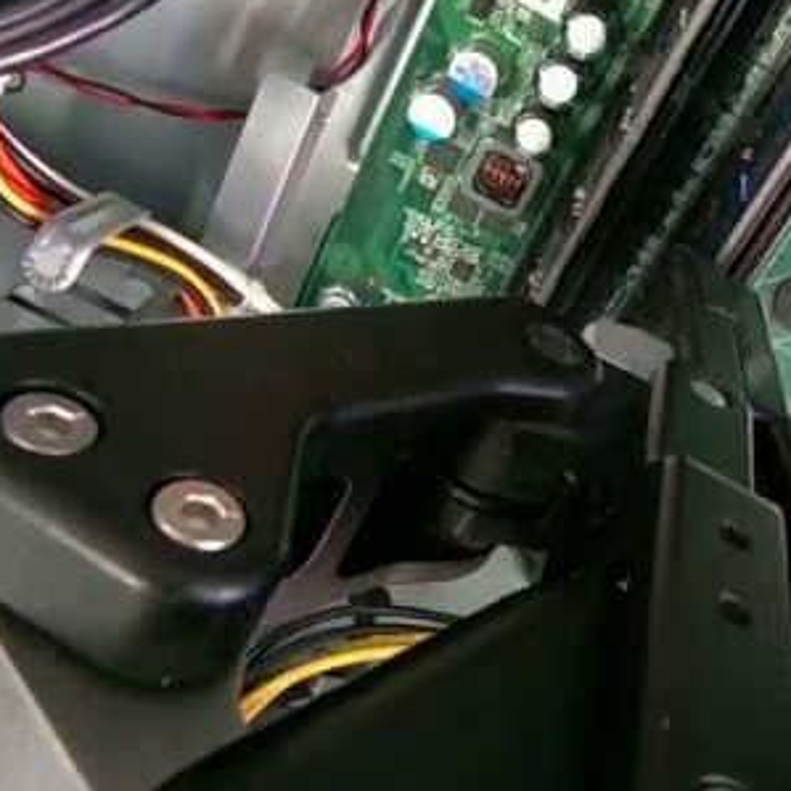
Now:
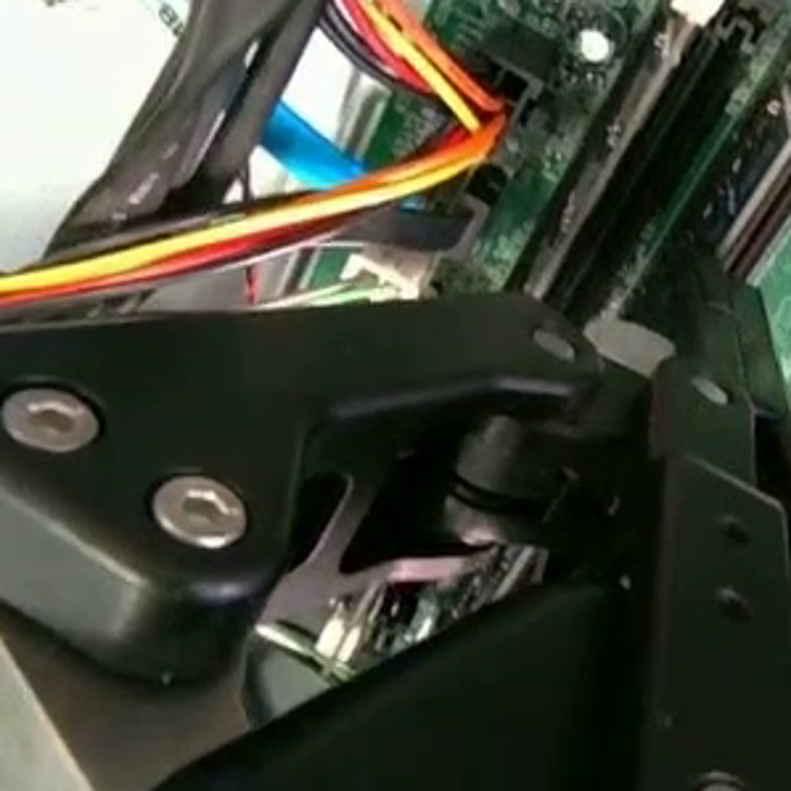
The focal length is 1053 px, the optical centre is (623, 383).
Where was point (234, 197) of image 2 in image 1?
out of view
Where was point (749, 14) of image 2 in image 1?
out of view
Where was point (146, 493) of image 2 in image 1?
on the gripper
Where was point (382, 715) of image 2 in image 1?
on the gripper
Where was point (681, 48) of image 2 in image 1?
out of view
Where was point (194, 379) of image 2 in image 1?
on the gripper
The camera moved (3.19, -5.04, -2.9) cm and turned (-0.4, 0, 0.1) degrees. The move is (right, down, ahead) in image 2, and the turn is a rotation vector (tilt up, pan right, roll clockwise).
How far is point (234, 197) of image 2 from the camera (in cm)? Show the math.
Match in image 1: out of view, so can't triangulate
Depth by eye: about 13.8 cm
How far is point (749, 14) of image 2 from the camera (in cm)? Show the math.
Match in image 1: out of view, so can't triangulate
Depth by eye: about 14.8 cm
